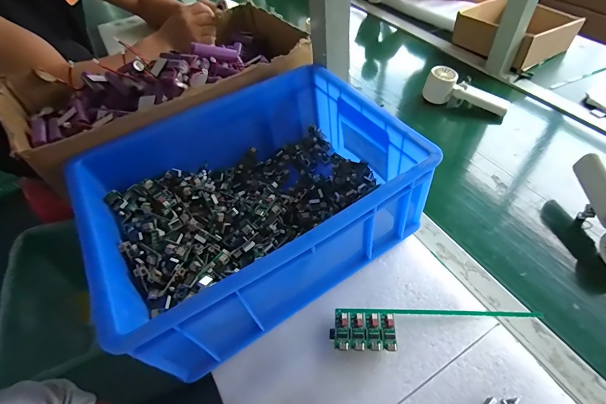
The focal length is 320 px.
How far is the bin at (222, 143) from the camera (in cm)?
38.6
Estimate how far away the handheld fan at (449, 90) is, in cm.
65.7
